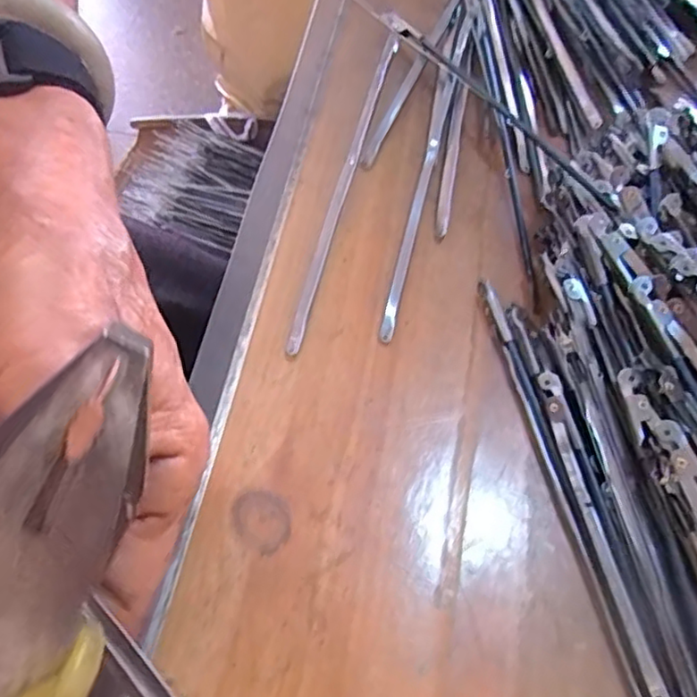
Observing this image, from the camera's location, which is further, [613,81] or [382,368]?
[613,81]

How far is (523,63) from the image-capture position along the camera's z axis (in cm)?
31.2

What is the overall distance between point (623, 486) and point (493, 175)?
0.146 meters

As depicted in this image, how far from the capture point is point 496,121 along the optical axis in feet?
0.948

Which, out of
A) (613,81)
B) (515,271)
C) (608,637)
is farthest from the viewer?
(613,81)

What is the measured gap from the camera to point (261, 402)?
0.232 meters

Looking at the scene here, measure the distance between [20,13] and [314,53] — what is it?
0.146m

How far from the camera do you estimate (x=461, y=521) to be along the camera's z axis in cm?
20.8

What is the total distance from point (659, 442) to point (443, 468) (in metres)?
0.066

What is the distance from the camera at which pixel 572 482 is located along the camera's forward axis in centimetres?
21.0

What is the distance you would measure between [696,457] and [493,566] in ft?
0.224

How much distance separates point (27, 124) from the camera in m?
0.187

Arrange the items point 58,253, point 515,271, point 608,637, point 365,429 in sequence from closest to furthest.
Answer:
point 58,253, point 608,637, point 365,429, point 515,271

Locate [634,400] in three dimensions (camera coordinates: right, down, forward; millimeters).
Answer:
(89, 16, 202)

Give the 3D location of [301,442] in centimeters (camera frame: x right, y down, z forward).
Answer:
(-1.6, 3.2, 22.3)

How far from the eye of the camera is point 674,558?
0.620 feet

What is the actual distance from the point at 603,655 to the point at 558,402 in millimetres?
78

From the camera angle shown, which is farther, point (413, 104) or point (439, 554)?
point (413, 104)

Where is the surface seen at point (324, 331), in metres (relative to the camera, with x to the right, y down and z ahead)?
(-0.009, -0.007, 0.246)

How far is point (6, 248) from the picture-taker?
15.9 cm

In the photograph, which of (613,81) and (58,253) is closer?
(58,253)

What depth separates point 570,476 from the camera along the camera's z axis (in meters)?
0.210

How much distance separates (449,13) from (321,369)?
0.663ft
